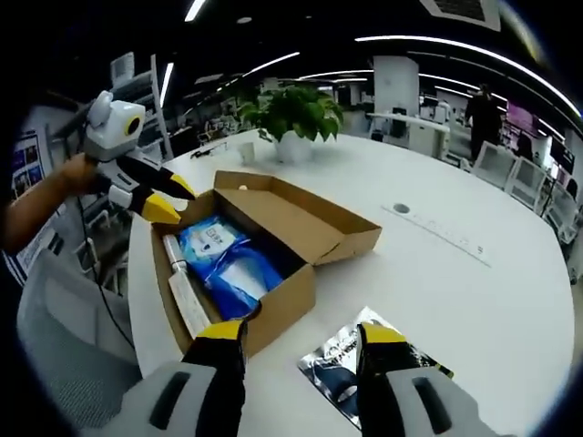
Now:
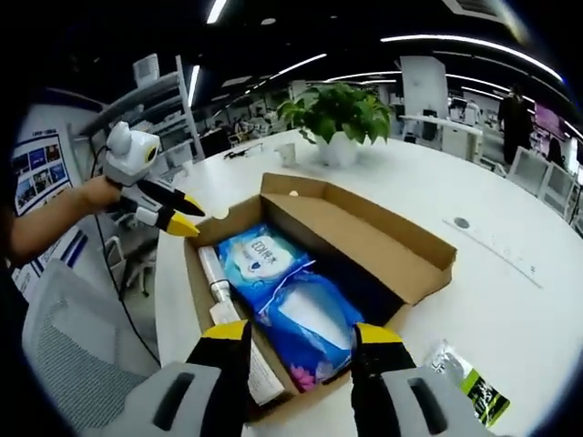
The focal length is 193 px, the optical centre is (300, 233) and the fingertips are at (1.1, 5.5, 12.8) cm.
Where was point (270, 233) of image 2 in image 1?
[221, 222]
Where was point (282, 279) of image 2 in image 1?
[223, 253]
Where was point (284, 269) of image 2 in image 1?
[227, 247]
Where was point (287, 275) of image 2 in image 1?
[227, 250]
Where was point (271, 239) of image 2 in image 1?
[221, 226]
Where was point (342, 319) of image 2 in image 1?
[261, 278]
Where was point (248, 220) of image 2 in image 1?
[203, 212]
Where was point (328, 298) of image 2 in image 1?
[256, 265]
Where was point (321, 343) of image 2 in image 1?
[245, 297]
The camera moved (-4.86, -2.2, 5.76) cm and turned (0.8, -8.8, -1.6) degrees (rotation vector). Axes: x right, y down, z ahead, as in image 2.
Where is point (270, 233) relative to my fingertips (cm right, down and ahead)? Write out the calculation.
In image 1: (221, 222)
Lens distortion: too large to triangulate
Estimated depth ≈ 32.7 cm
Right of the camera = (x − centre x) × depth / focal length = (270 − 300) × 32.7 / 193 = -5.1 cm
Down from the camera = (y − centre y) × depth / focal length = (233 − 233) × 32.7 / 193 = 0.0 cm
From the fingertips = (right, down, depth) − fingertips = (-5.1, 0.0, 32.7) − (1.1, 5.5, 12.8) = (-6.2, -5.5, 19.9) cm
Between the fingers? no
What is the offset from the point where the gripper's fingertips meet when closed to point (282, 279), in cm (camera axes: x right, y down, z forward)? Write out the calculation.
In image 1: (223, 253)
Lens distortion: too large to triangulate
Estimated depth ≈ 21.5 cm
Right of the camera = (x − centre x) × depth / focal length = (282 − 300) × 21.5 / 193 = -2.0 cm
Down from the camera = (y − centre y) × depth / focal length = (279 − 233) × 21.5 / 193 = 5.1 cm
From the fingertips = (right, down, depth) − fingertips = (-2.0, 5.1, 21.5) − (1.1, 5.5, 12.8) = (-3.1, -0.4, 8.7) cm
Between the fingers? no
